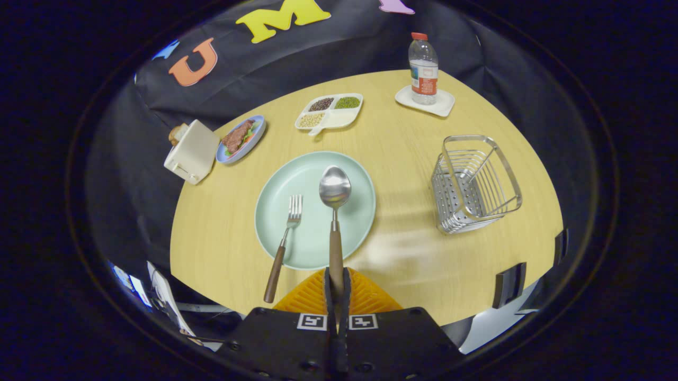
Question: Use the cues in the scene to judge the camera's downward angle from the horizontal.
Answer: 59 degrees

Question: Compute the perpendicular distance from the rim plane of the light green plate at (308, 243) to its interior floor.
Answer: 22 mm

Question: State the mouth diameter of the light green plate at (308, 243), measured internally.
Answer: 197 mm

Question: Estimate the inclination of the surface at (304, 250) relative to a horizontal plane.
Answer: 13 degrees

